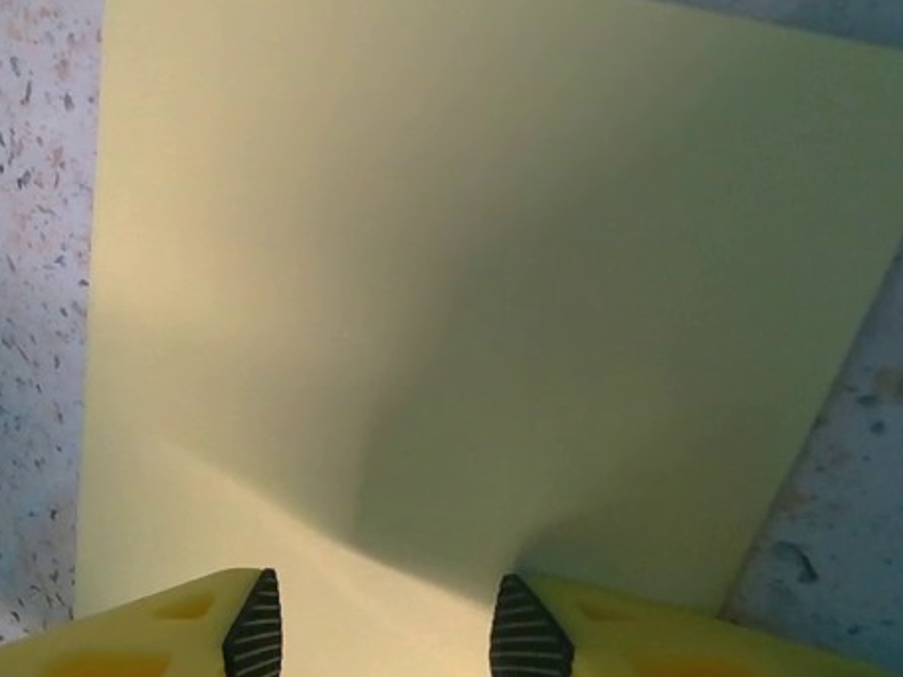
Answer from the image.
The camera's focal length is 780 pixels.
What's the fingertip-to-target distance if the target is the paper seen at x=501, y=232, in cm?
4.6 centimetres
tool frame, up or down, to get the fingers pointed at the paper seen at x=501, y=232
up
